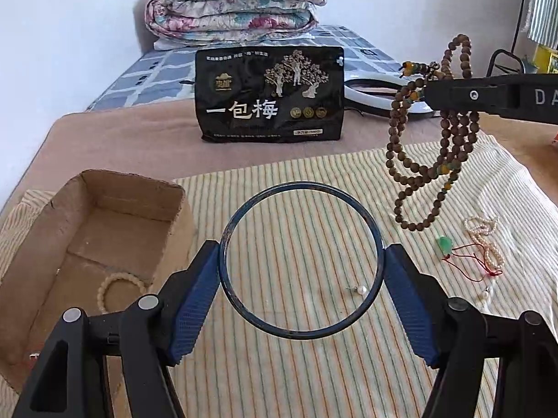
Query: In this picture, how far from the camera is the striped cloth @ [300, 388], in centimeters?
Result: Roughly 18.1 cm from the viewpoint.
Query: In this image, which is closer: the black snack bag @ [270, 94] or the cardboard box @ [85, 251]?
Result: Pretty sure it's the cardboard box.
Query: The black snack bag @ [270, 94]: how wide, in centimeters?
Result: 15.2 cm
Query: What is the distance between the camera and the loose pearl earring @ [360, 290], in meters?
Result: 0.254 m, roughly.
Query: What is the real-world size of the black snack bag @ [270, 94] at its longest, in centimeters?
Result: Around 23.7 cm, longest side.
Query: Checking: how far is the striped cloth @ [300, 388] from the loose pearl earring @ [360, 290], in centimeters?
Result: They're about 11.3 cm apart.
